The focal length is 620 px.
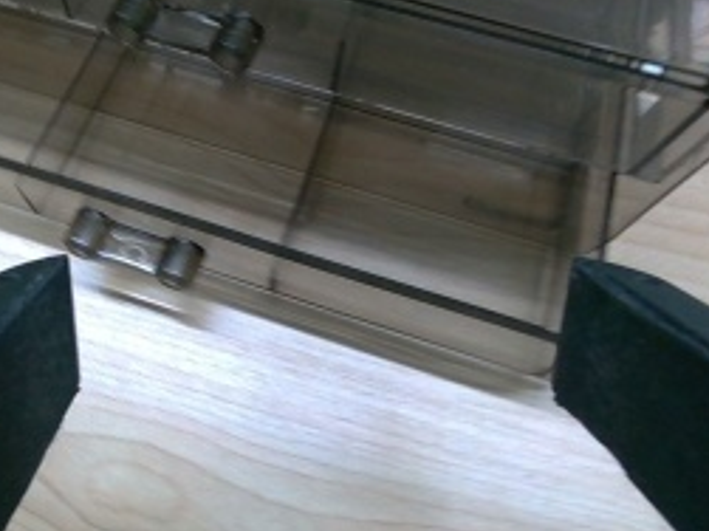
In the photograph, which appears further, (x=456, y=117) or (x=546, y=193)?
(x=546, y=193)

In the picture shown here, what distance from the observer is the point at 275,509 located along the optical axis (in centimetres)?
15.0

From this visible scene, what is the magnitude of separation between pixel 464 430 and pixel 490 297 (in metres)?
0.04

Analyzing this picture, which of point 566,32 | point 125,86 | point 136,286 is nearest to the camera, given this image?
point 566,32

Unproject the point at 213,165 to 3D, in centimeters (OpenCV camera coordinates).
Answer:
(-4.3, -3.1, 18.2)

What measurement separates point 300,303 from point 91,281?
0.06m

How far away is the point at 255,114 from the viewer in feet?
0.62

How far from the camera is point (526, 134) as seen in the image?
0.484 ft

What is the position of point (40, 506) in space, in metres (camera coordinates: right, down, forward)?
(-0.076, 0.059, 0.141)

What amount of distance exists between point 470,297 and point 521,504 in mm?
53

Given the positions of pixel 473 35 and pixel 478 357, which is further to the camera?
pixel 478 357

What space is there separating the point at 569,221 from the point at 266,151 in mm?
91

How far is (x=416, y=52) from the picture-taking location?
0.433 ft

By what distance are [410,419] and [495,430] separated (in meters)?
0.02

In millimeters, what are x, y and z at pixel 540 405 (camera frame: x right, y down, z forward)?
(48, 36, 170)

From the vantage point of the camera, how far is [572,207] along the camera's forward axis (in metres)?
0.19

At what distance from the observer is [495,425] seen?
0.17 metres

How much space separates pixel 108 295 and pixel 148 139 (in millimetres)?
51

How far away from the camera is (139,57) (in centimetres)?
19.2

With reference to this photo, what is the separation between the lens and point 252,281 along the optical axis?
16.8 centimetres

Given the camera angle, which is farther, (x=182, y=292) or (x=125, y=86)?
(x=125, y=86)

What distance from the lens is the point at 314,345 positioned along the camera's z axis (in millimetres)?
166

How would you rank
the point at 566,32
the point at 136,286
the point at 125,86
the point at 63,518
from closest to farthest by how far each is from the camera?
the point at 566,32 < the point at 63,518 < the point at 136,286 < the point at 125,86
